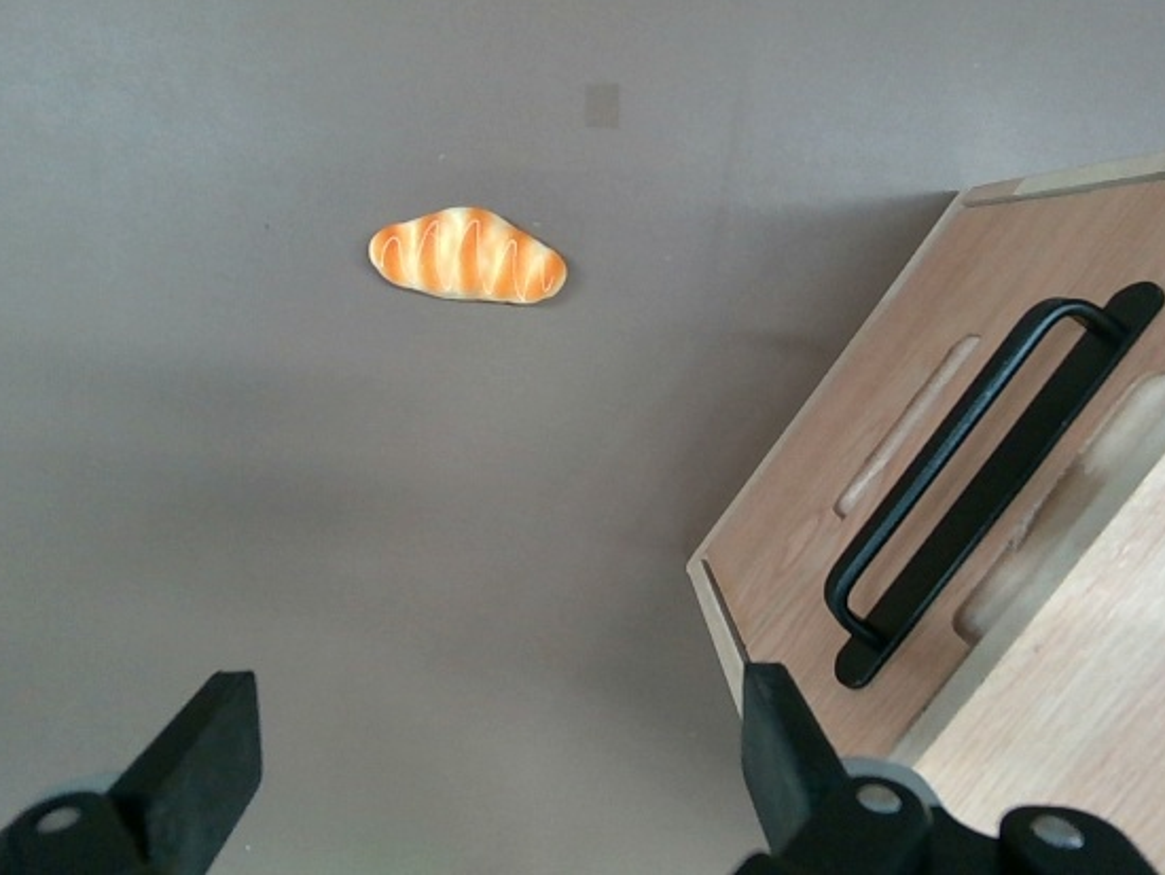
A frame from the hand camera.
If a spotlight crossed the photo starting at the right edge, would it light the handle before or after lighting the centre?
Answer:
before
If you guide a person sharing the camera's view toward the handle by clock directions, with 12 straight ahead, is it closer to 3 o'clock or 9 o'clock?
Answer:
3 o'clock
